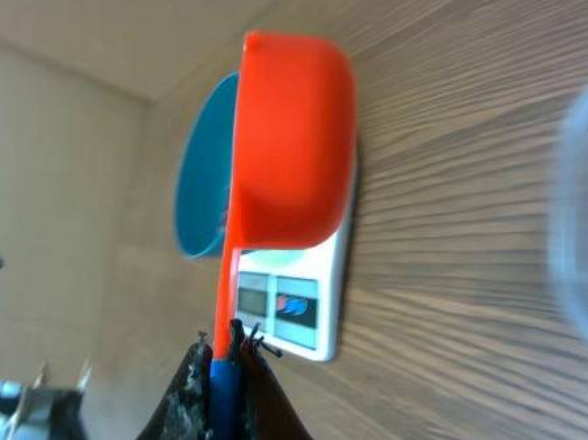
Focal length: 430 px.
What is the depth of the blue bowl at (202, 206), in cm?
42.0
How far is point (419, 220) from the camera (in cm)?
29.3
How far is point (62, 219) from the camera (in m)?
1.066
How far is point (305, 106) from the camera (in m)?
0.100
